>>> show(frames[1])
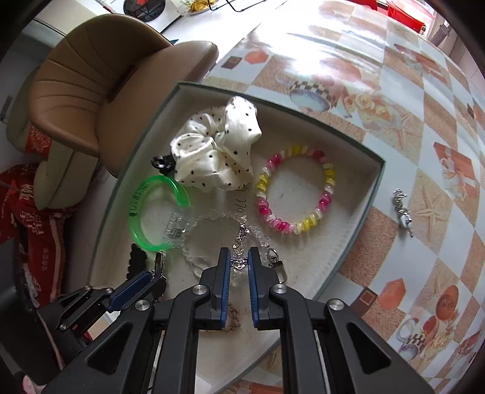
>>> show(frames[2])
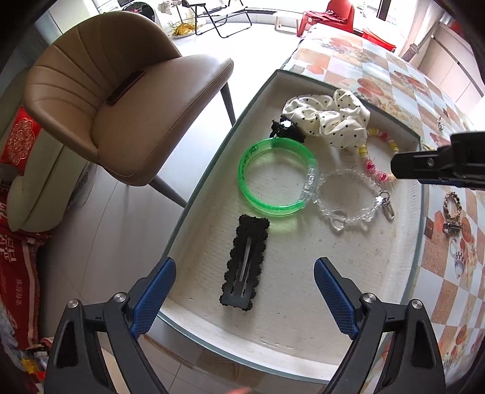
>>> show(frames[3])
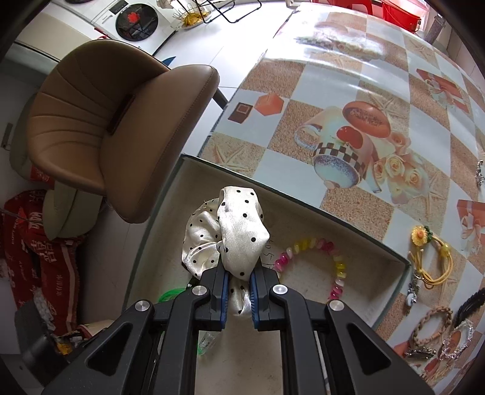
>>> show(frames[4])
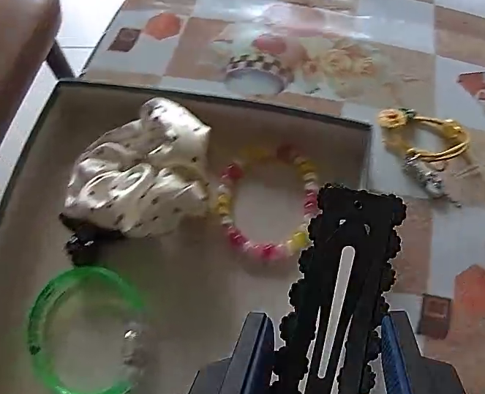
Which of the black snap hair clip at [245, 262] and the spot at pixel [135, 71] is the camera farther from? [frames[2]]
spot at pixel [135, 71]
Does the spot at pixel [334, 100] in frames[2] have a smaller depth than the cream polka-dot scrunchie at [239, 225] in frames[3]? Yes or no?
No
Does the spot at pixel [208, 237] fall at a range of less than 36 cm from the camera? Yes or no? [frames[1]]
Yes
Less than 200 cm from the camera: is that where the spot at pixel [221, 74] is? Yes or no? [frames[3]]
Yes
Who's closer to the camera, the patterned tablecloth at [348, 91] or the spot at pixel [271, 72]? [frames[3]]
patterned tablecloth at [348, 91]
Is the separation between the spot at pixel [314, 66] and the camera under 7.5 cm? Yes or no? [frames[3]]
No
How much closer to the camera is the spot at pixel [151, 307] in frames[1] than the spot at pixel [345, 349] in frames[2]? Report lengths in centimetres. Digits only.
6.4
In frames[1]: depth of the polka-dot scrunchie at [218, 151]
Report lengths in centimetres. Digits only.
12.9
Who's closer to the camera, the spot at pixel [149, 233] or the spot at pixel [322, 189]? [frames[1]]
spot at pixel [322, 189]
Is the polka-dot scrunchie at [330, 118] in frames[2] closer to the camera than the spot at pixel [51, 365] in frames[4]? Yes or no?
Yes
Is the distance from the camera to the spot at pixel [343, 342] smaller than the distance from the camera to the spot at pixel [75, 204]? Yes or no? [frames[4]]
Yes
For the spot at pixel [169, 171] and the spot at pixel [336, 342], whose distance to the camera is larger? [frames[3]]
spot at pixel [169, 171]
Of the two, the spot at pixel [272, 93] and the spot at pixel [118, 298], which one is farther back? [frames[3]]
spot at pixel [118, 298]
